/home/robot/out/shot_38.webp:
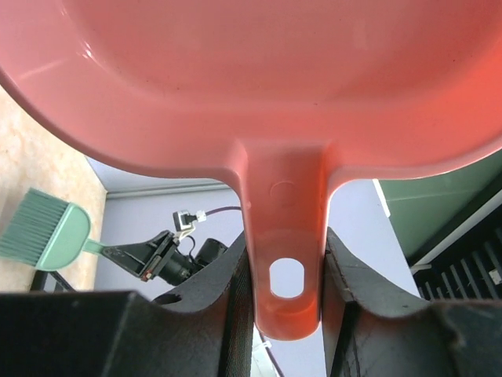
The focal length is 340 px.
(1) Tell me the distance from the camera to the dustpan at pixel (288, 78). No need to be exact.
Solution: 109 mm
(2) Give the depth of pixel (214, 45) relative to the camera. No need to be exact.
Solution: 109 mm
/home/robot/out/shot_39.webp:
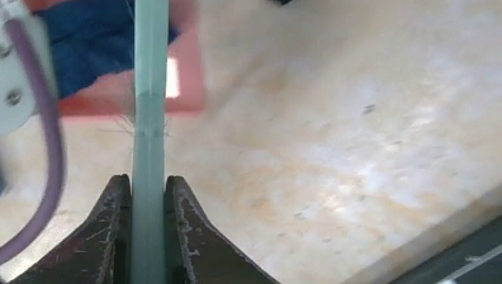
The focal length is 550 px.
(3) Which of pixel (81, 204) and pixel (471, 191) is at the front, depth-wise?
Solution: pixel (471, 191)
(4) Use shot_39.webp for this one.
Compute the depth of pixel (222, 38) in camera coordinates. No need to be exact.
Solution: 338 mm
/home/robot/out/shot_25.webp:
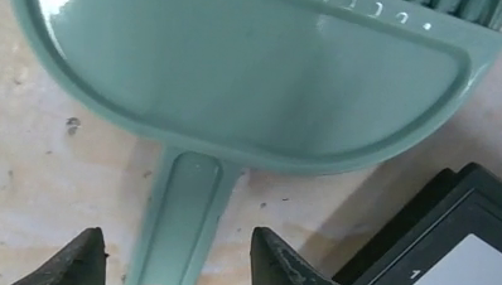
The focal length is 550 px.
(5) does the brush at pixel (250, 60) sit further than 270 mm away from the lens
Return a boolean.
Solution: false
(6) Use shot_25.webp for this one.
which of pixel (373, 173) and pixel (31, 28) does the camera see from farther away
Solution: pixel (373, 173)
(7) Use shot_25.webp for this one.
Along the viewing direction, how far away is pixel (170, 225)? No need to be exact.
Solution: 167 mm
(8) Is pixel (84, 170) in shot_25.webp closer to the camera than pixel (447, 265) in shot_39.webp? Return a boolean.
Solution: true
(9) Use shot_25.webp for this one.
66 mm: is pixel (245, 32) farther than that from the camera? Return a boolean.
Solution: true
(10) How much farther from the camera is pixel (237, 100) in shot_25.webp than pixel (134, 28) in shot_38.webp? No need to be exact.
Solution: 41 mm
